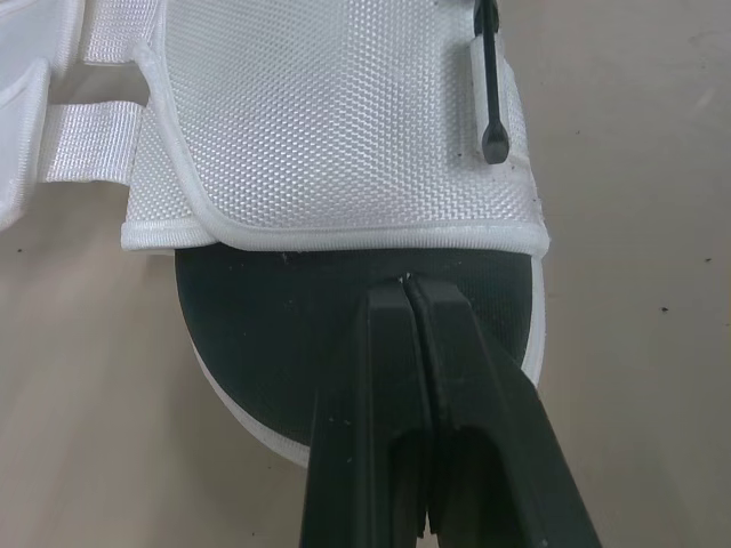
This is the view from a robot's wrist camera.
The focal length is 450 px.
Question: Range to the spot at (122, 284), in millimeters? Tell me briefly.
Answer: From the lens, the spot at (122, 284) is about 148 mm away.

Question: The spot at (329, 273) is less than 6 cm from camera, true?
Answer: no

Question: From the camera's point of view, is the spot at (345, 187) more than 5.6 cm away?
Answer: yes

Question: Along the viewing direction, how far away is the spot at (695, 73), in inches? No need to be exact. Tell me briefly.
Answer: From where the picture was taken, the spot at (695, 73) is about 5 in away.

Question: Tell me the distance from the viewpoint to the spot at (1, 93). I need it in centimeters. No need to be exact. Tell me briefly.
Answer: The distance between the lens and the spot at (1, 93) is 13 cm.

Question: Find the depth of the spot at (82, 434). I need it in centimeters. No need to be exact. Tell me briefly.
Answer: The distance between the lens and the spot at (82, 434) is 12 cm.

